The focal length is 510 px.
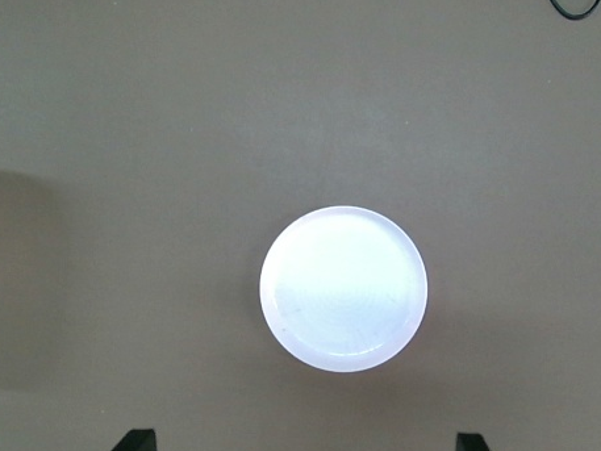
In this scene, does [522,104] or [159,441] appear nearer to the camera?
[522,104]

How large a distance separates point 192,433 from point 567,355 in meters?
0.447

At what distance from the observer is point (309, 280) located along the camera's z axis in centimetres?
57.6

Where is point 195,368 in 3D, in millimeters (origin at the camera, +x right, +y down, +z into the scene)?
(-123, 169, 601)

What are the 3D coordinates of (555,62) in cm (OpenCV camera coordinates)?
(28.1, -18.0, 54.8)

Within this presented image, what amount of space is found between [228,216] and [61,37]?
0.280 m

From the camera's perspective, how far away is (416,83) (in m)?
0.568

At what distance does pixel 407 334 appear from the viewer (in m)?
0.556

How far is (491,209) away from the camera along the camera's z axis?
557 mm

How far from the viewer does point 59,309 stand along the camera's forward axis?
24.47 inches

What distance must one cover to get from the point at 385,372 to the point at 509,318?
0.154 meters

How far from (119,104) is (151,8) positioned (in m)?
0.114

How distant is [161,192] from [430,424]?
411mm

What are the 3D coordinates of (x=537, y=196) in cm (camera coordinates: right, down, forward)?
(26.4, -3.3, 55.0)

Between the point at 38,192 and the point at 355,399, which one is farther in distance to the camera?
the point at 38,192

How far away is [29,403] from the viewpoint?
0.626 metres

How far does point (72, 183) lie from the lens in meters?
0.619

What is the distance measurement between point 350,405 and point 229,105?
14.62 inches

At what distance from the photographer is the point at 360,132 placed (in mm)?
576

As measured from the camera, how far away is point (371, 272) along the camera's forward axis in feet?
1.864

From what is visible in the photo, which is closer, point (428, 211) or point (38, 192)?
point (428, 211)
